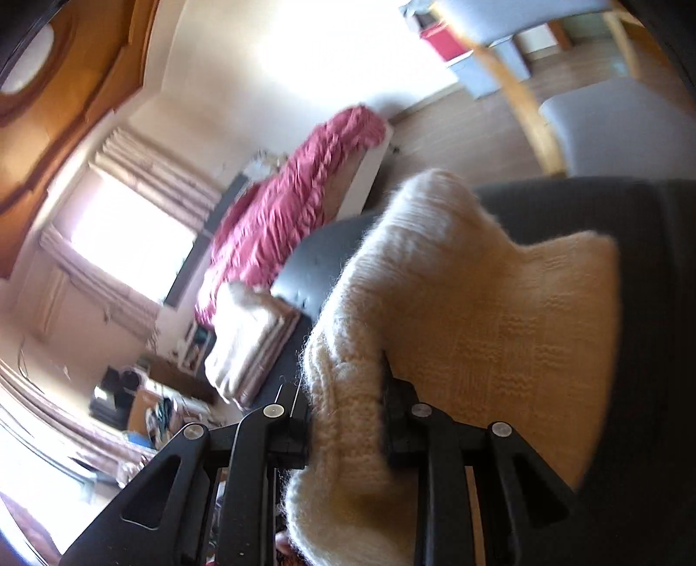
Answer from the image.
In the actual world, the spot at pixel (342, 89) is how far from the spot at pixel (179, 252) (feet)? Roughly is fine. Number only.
8
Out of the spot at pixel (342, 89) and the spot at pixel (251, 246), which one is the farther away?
spot at pixel (342, 89)
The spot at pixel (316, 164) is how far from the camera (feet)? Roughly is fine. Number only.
4
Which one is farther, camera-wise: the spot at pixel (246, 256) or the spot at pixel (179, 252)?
spot at pixel (179, 252)
